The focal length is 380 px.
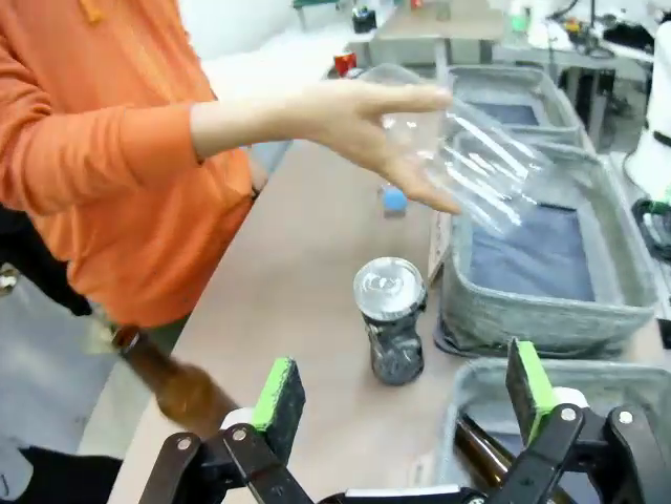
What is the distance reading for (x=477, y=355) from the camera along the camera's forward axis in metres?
0.37

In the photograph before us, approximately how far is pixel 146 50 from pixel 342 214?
36.7 centimetres

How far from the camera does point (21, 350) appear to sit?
173.4 cm

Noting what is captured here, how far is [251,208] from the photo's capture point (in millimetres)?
640

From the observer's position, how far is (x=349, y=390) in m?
0.38

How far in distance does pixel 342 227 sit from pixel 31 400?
2062 mm

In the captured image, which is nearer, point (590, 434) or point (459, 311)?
point (590, 434)

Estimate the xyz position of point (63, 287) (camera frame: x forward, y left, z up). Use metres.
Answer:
(1.388, 1.212, -0.131)

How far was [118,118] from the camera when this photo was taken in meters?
0.30

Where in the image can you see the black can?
(389, 320)

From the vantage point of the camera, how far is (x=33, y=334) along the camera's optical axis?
1802mm

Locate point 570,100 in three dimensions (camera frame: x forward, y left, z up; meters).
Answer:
(1.802, -1.383, 0.924)

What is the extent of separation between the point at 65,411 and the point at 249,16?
2416 mm

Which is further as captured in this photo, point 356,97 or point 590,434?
point 356,97

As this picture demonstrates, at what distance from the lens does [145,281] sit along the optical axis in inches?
20.10

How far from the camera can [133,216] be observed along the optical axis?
0.46 metres

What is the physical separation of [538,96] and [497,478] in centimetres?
74.4

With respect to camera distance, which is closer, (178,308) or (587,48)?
(178,308)
